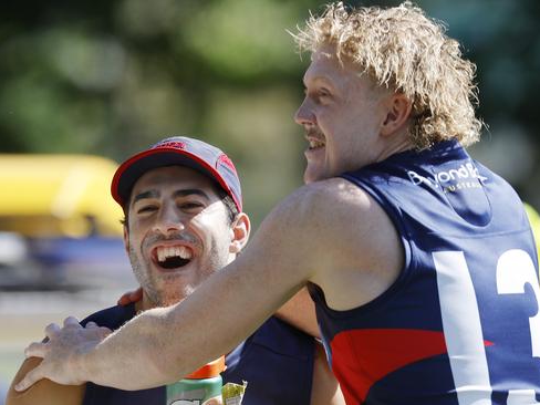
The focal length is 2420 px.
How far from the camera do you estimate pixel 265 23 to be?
150ft

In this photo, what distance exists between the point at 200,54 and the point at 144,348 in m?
40.9

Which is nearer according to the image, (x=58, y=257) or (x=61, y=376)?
(x=61, y=376)

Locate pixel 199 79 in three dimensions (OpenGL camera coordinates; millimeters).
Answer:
(-1360, 2388, -46836)

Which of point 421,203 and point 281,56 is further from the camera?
point 281,56

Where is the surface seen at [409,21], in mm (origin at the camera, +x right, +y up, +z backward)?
(336, 435, -5808)

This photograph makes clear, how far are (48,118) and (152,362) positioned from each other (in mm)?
40260

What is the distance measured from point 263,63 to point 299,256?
40045 mm

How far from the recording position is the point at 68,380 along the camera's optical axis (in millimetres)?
5894

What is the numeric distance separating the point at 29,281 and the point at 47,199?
254 cm

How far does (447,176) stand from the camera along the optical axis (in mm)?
5655

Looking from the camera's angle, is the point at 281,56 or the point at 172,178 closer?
the point at 172,178

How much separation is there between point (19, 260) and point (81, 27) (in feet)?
82.2

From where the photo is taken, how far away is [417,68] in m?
5.73

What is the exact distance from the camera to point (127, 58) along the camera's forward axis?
47.2 m

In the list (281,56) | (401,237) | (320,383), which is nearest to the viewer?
(401,237)

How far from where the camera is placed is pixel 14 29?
4711 centimetres

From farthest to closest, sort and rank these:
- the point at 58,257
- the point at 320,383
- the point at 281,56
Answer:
the point at 281,56, the point at 58,257, the point at 320,383

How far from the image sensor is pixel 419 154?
5703 mm

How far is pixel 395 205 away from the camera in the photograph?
17.5 feet

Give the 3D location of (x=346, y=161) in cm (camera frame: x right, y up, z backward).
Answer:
(18, 10, -573)

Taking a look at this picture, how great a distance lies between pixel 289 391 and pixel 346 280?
157cm

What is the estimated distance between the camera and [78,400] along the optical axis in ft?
21.5
